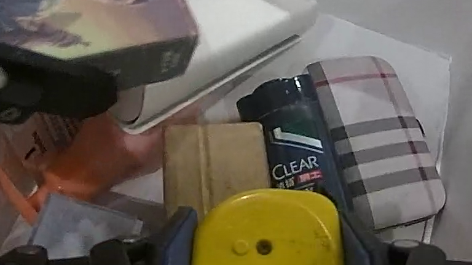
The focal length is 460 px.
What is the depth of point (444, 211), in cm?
24.0
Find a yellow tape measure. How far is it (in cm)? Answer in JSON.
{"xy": [271, 264], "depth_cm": 12.4}
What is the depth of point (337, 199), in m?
0.215
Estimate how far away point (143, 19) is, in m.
0.128
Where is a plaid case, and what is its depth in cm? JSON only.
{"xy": [375, 129], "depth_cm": 25.2}
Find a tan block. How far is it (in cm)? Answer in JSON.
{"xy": [216, 160], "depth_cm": 18.7}
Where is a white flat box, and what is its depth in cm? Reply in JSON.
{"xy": [240, 31], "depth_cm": 22.7}
